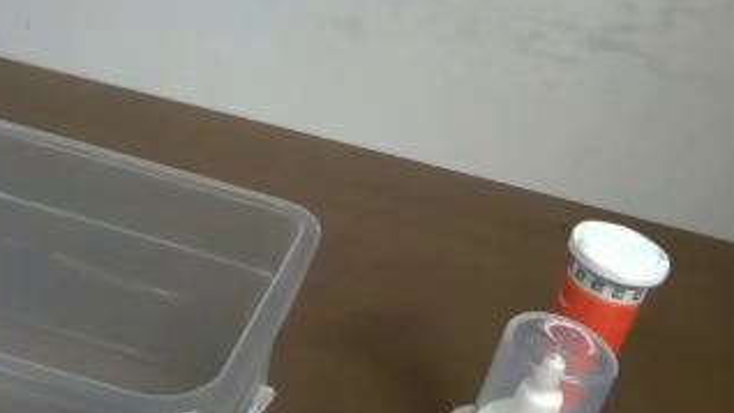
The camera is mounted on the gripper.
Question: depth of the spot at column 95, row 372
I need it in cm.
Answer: 34.3 cm

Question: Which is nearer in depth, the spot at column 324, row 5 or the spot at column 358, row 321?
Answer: The spot at column 358, row 321

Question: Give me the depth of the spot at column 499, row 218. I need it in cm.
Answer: 57.6 cm

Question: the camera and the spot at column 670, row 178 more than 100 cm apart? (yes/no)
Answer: No

